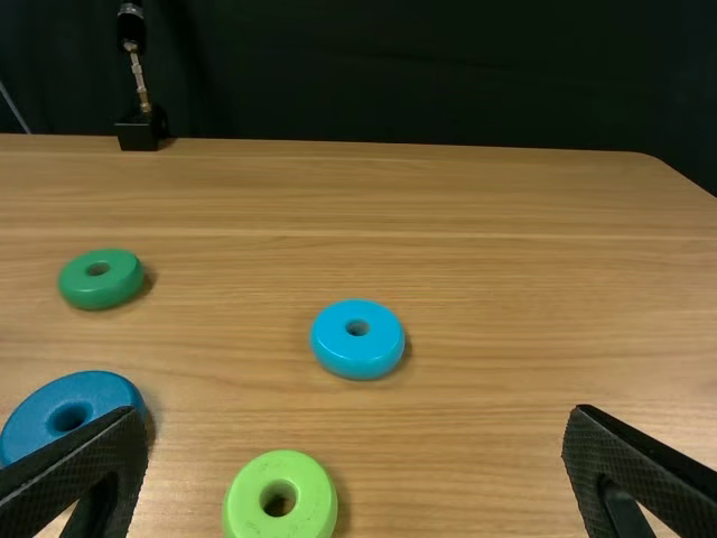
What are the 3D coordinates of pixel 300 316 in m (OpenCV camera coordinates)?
(-0.038, 0.034, 0.324)

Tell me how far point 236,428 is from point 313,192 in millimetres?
293

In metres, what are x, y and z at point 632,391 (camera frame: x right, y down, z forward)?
(0.185, 0.080, 0.284)

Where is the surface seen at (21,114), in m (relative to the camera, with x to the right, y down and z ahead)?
(-0.485, -0.230, 0.632)

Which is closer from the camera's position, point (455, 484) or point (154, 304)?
point (455, 484)

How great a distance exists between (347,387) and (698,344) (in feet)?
0.879

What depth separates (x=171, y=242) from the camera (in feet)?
1.287

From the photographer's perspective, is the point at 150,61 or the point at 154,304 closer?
the point at 154,304

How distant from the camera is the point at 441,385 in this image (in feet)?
0.920

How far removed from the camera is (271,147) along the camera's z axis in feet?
1.880

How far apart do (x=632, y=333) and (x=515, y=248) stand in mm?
124

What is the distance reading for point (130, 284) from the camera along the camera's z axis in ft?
1.060

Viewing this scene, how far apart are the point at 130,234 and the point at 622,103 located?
2.239 ft

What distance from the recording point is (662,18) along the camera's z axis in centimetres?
57.2

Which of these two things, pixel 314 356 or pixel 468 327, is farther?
pixel 468 327

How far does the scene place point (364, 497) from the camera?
22.1cm

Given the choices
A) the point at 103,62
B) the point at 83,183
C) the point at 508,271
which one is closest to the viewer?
the point at 508,271

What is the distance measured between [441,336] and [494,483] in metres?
0.108

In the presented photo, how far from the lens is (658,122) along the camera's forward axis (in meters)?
0.649

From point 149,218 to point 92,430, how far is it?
1.261ft

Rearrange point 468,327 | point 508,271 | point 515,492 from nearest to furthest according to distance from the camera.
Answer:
point 515,492
point 468,327
point 508,271

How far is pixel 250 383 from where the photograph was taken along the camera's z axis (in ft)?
0.899

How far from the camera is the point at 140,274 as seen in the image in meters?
0.334
